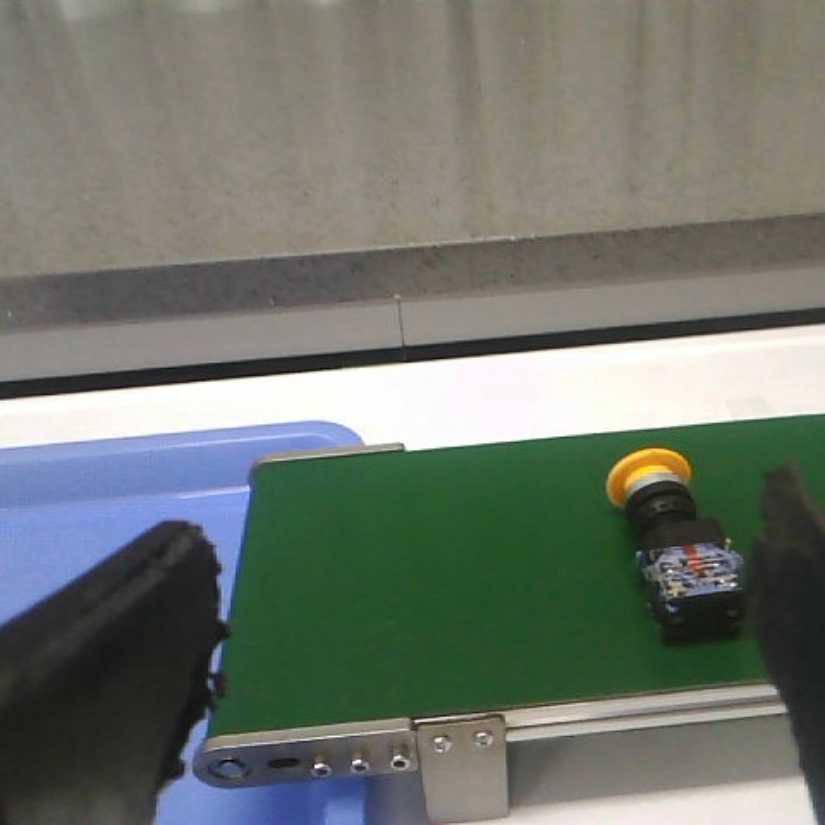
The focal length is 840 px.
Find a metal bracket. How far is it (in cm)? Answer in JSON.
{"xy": [461, 748], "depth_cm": 32.5}
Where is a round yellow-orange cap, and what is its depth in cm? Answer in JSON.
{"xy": [657, 459], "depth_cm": 39.1}
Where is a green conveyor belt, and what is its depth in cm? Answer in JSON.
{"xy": [461, 580], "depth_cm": 36.5}
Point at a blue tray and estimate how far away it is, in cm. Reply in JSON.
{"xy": [26, 516], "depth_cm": 48.9}
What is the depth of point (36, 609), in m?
0.088
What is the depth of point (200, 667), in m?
0.110
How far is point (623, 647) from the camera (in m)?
0.339
